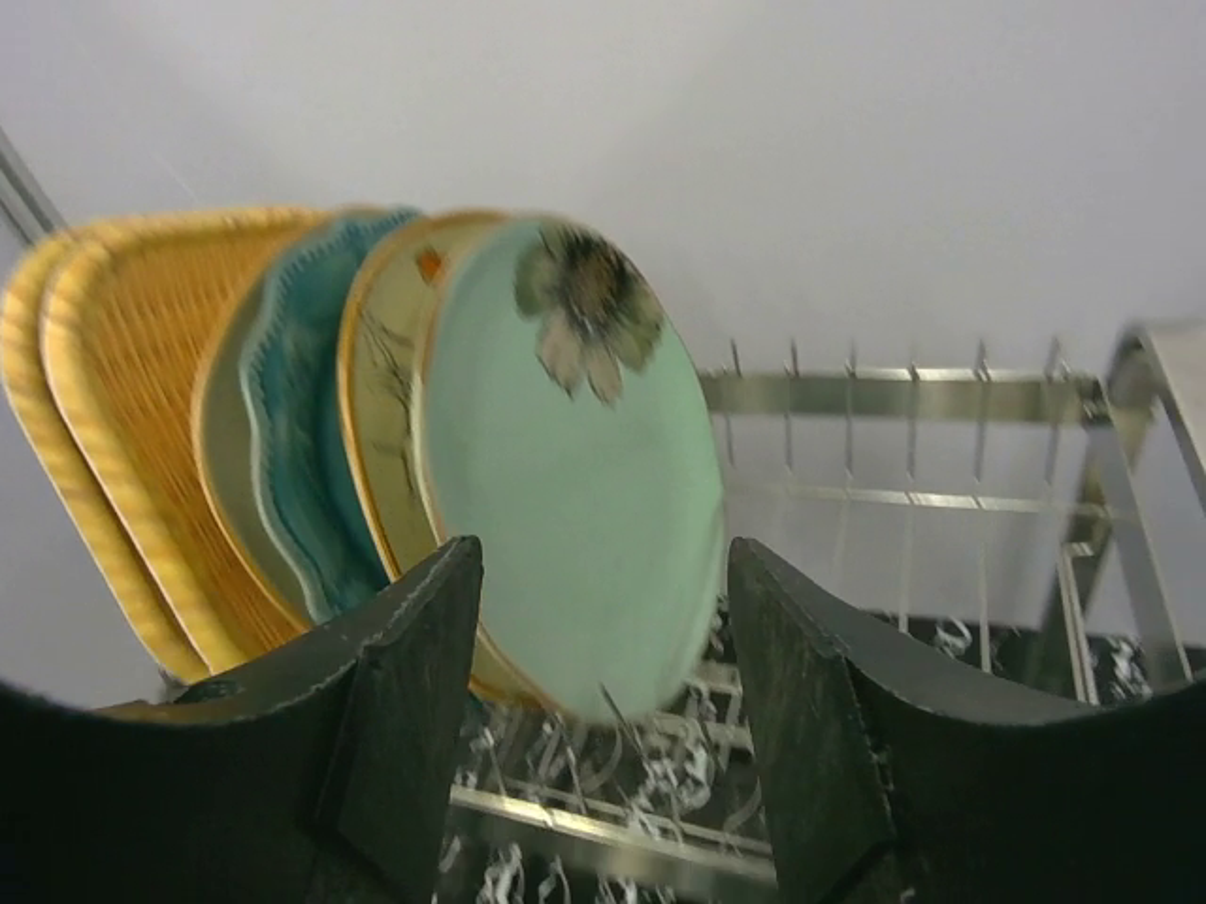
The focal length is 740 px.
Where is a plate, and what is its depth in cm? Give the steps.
Pixel: (562, 428)
Endpoints: (515, 221), (621, 715)
Size in the image = √((621 − 515)² + (715 − 221)²) = 505 px
Real size ≈ 17.9 cm
Depth = focal length × real size / size in the image = 740 × 17.9 / 505 = 26.2 cm
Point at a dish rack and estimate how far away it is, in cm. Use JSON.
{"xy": [647, 805], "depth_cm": 59.6}
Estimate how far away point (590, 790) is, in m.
0.610
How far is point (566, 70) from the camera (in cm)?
46.0
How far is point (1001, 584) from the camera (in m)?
0.618
